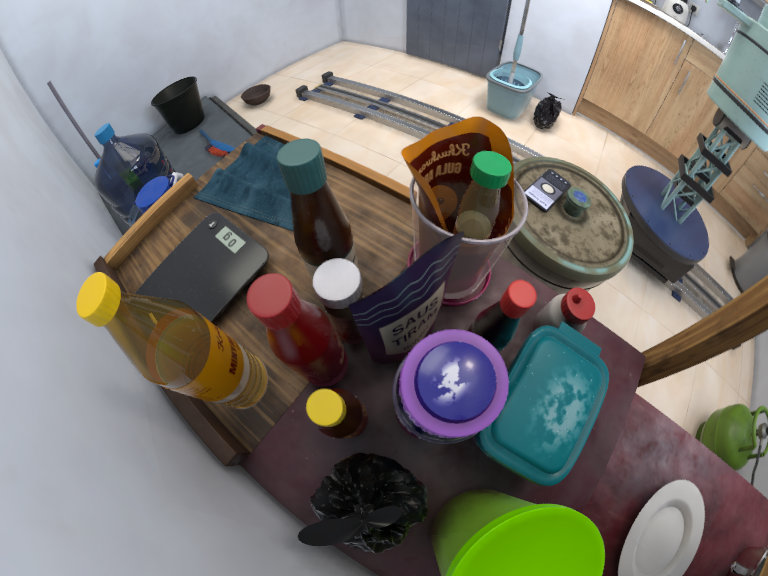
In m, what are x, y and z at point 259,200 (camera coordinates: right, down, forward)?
(-0.214, -0.151, 0.503)

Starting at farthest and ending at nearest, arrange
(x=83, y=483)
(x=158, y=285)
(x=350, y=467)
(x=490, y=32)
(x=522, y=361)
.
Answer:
1. (x=490, y=32)
2. (x=158, y=285)
3. (x=522, y=361)
4. (x=350, y=467)
5. (x=83, y=483)

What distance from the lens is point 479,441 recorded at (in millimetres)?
262

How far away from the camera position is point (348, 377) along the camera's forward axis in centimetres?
37.4

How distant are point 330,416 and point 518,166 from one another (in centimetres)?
71.8

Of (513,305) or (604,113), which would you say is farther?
(604,113)

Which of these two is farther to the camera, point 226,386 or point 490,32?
point 490,32

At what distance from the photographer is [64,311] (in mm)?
227

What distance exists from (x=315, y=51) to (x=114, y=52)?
156.7cm

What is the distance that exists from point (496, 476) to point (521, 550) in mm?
175

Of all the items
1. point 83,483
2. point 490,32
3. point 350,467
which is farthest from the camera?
point 490,32

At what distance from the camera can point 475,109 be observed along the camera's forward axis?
1.542 m

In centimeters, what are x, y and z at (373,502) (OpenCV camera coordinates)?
(-0.9, 18.8, 23.4)

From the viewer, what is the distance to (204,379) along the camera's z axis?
0.776 feet

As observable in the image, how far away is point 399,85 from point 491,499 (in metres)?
2.038

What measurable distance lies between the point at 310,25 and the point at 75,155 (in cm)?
186.4

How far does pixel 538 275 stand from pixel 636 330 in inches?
28.18

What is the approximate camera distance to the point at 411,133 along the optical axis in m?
1.406

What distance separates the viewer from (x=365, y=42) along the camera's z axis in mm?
2042

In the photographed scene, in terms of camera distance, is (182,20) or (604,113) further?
(604,113)

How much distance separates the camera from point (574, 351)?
0.291m

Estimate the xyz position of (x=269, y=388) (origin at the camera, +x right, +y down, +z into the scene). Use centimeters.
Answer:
(-14.4, 12.7, 36.8)

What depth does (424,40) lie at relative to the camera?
173.8cm
